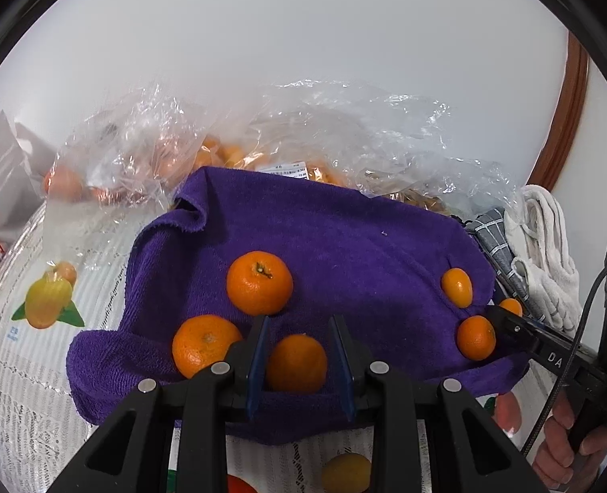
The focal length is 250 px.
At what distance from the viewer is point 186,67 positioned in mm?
236

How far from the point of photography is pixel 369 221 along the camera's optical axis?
26.7 cm

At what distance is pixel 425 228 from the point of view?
0.274 metres

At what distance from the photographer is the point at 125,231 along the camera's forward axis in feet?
0.593

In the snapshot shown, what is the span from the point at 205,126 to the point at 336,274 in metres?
0.212

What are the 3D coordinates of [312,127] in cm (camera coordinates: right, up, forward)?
(1.2, 15.0, 28.5)

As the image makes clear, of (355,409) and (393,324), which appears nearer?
(355,409)

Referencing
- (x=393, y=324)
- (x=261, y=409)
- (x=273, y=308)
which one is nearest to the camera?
(x=261, y=409)

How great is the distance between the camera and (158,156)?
19.9 cm

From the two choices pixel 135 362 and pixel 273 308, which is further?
pixel 273 308

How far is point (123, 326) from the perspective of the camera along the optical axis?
0.300 feet

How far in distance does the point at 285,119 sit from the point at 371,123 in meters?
0.118

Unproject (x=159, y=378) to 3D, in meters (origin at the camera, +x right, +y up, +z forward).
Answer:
(-0.068, -0.061, 0.089)

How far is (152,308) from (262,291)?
0.212 feet

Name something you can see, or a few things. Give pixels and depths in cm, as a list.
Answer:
- purple towel (343, 238): 24.3 cm

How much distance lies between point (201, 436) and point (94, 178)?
10.11 inches

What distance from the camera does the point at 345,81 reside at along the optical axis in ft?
0.902

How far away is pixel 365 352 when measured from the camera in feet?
0.282
